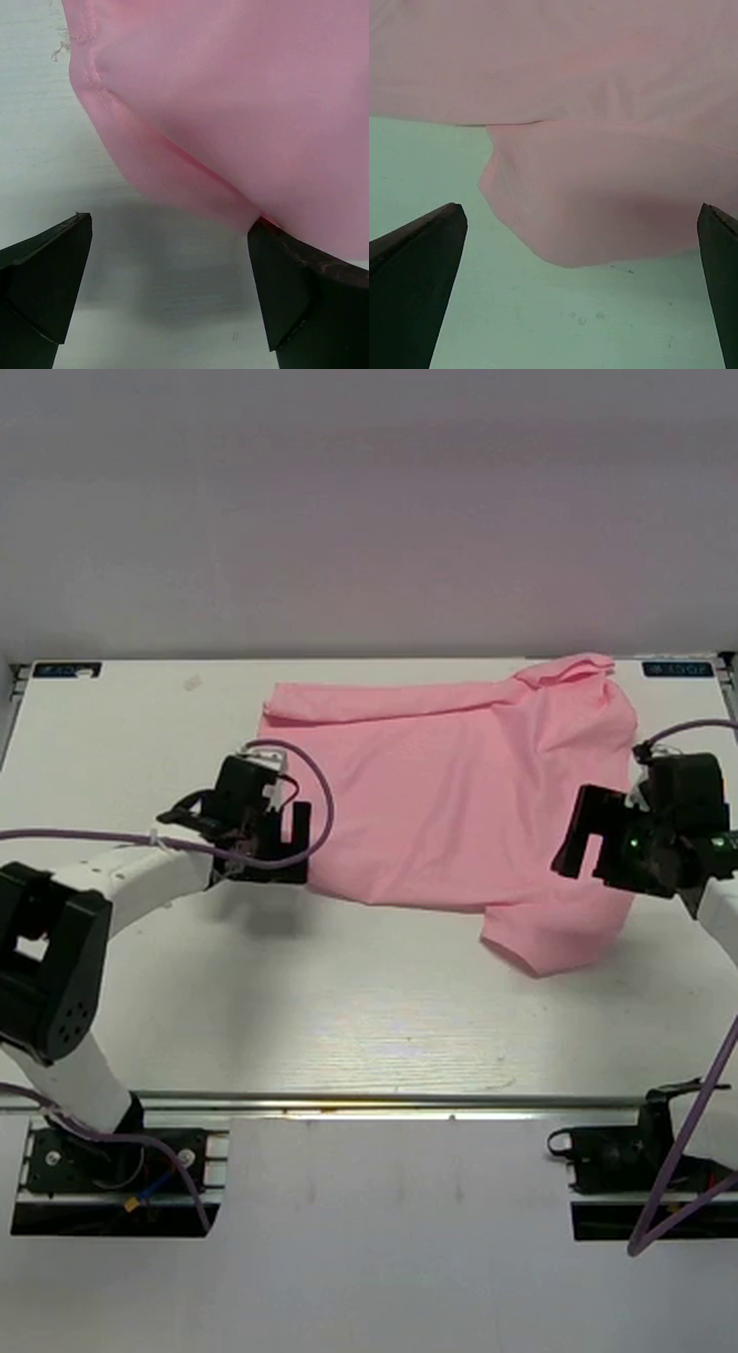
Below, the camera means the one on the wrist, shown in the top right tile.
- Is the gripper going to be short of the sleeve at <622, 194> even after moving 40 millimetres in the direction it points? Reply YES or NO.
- YES
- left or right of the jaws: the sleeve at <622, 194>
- right
